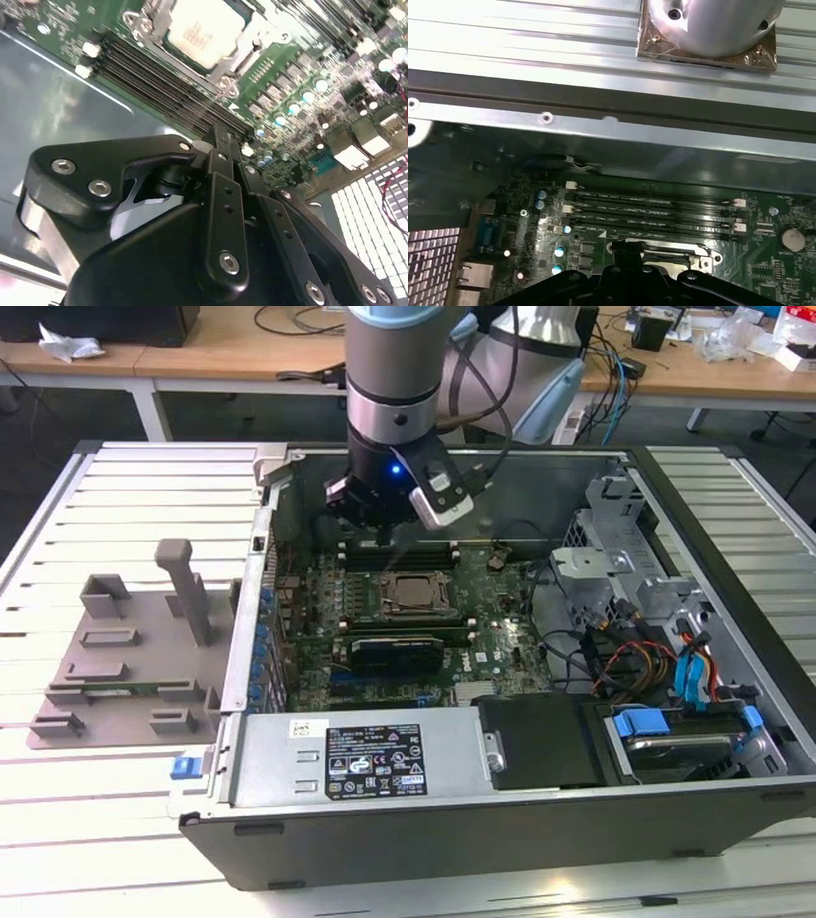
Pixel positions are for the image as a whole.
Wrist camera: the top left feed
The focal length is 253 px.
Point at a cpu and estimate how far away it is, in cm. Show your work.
Position in the image: (202, 29)
Opposite edges: (174, 10), (233, 51)
Span in pixels = √((233 - 174)² + (51 - 10)²) = 72 px
Physical span ≈ 4.9 cm
Distance = focal length · physical span / span in pixels = 253 · 4.9 / 72 = 17.2 cm
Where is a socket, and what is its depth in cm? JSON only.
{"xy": [245, 54], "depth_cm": 18.2}
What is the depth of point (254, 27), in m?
0.169
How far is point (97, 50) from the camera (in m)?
0.183
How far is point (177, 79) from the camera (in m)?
0.207
